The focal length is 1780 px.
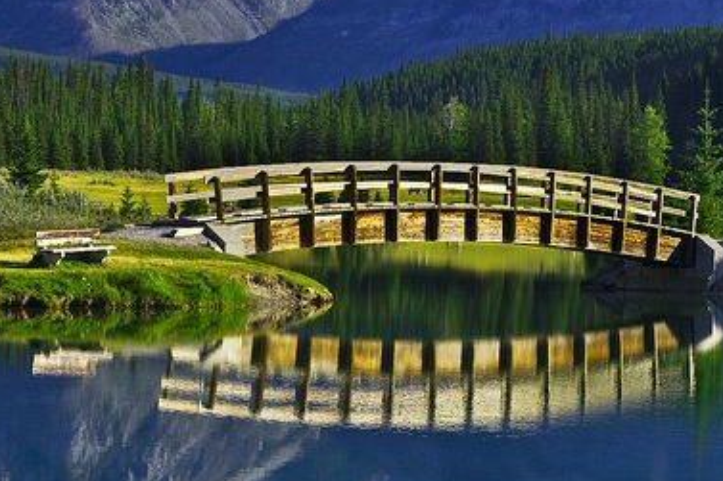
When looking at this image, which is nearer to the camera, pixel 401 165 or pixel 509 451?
pixel 509 451

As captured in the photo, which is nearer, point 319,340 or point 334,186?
point 319,340

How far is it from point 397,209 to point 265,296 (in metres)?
5.73

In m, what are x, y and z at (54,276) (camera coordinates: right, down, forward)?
(-8.81, 1.05, 50.84)

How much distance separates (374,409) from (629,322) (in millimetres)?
21585

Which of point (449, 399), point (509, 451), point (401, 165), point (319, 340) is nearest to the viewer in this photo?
point (509, 451)

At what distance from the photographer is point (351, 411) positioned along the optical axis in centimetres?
3576

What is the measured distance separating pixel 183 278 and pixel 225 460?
2373 cm

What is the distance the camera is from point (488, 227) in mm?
60288

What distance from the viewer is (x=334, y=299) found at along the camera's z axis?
203ft

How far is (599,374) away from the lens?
141ft

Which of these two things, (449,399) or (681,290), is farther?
(681,290)

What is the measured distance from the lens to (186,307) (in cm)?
5223

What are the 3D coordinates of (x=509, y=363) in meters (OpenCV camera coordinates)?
(3.73, 3.10, 45.13)

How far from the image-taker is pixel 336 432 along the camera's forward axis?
33003mm

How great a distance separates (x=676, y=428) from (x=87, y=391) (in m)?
11.7

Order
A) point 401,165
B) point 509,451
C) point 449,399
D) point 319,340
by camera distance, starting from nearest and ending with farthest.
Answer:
1. point 509,451
2. point 449,399
3. point 319,340
4. point 401,165

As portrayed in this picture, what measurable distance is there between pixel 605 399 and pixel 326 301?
21673mm

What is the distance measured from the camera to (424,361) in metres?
45.1

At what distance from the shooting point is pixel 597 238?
205 ft

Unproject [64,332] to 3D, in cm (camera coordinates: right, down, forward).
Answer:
(-775, 240, 4624)

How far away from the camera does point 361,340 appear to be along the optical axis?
48906 mm

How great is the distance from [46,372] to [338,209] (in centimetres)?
1959
